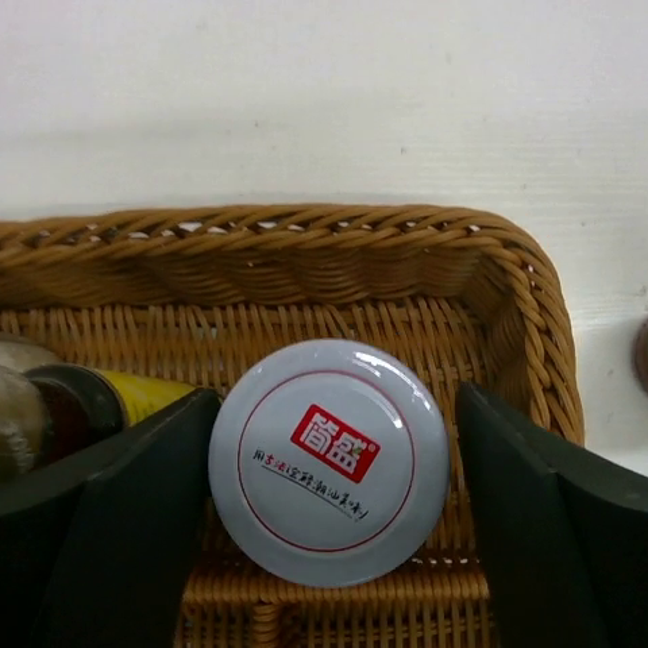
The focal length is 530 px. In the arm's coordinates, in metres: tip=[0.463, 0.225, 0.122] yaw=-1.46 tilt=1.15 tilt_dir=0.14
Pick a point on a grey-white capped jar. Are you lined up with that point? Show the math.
Grey-white capped jar: pixel (328, 466)
Spot straight below the gripper: (336, 397)
Error right in the image ≈ 0.000 m
Error up in the image ≈ -0.019 m
Image right, in the arm's axes = (cos(yaw), sin(yaw)) = (cos(-1.46), sin(-1.46)) = (0.111, -0.994)
Image up, in the arm's axes = (-sin(yaw), cos(yaw)) = (0.994, 0.111)
Move = error right × image right + error up × image up = 0.000 × (0.111, -0.994) + (-0.019) × (0.994, 0.111) = (-0.019, -0.002) m
New position = tip + move = (0.463, 0.225) + (-0.019, -0.002) = (0.444, 0.223) m
Length of the move = √((-0.019)² + (-0.002)²) = 0.019 m
Lined up (within 0.02 m)? 0.019 < 0.02, so yes
